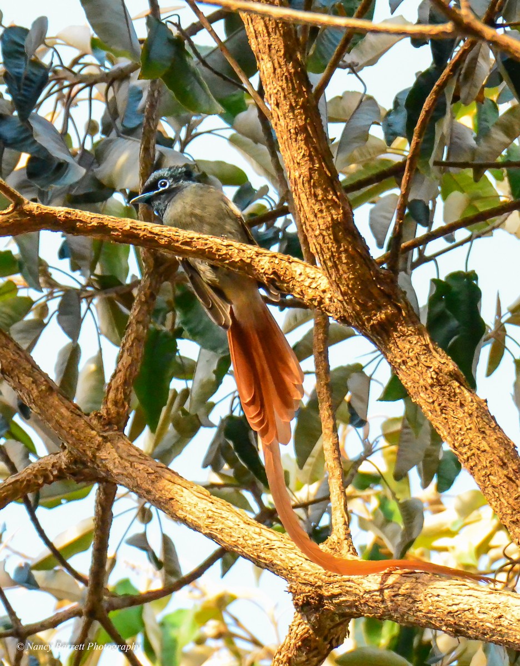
> dist the bird at pixel (253, 347) to the leaf at pixel (456, 319)?
[A] 4.5 inches
[B] 2.1 inches
[C] 9.7 inches
[D] 20.9 inches
[A]
> Let me check the distance from the point at (115, 318) to the point at (268, 356).
[A] 6.1 inches
[B] 2.8 inches
[C] 13.1 inches
[D] 1.3 inches
[A]
> Which sits further from the lens, the point at (260, 363) or the point at (115, 318)?
[A] the point at (260, 363)
[B] the point at (115, 318)
[B]
> Of the point at (106, 312) and the bird, which has the smaller depth?
[A] the bird
[B] the point at (106, 312)
[A]
> Please tell me the depth of the leaf at pixel (456, 319) as seen from the camera.
[A] 35.7 inches
[B] 23.2 inches
[C] 15.1 inches
[B]
> What's the distance to the point at (268, 356) from the camera position?
[A] 51.3 inches
[B] 24.6 inches
[C] 35.5 inches
[B]
> Distance between the point at (260, 363) and the point at (106, 312) please
[A] 20.5 inches
[B] 6.3 inches
[C] 37.0 inches
[D] 11.3 inches
[B]
